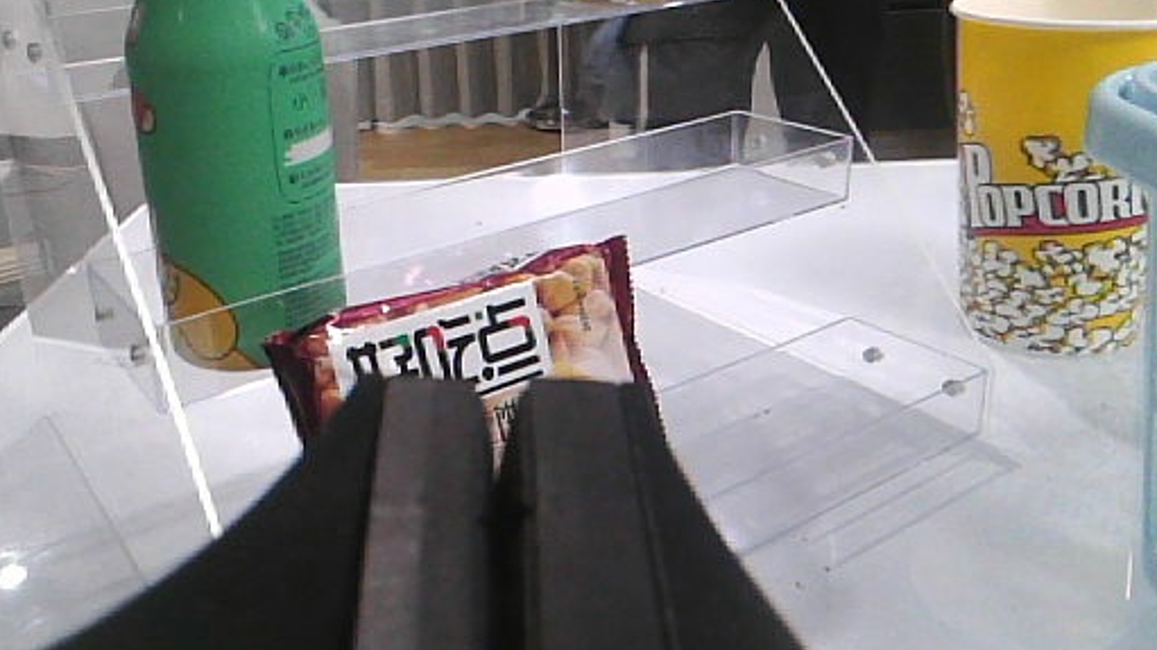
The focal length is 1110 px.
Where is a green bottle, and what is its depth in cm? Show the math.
Location: (225, 62)
Edges: (127, 67), (318, 40)
Apparent size = sqrt((318 - 127)**2 + (67 - 40)**2) = 193 px
Real size ~ 6.3 cm
Depth = focal length * real size / apparent size = 1110 * 6.3 / 193 = 36.2 cm
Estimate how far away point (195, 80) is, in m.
0.358
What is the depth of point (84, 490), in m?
0.511
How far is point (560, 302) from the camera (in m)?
0.400
